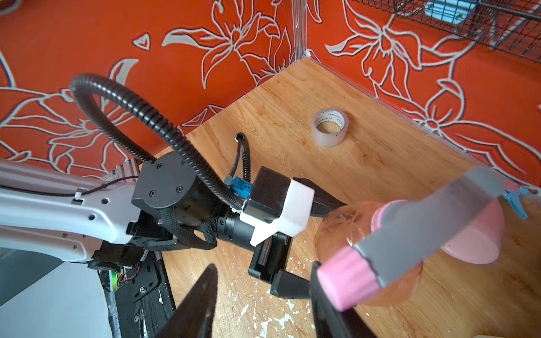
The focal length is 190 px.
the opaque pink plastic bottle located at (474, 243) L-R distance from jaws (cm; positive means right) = +33.4
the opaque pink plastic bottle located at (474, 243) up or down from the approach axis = down
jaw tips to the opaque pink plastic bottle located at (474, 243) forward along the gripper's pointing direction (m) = 0.158
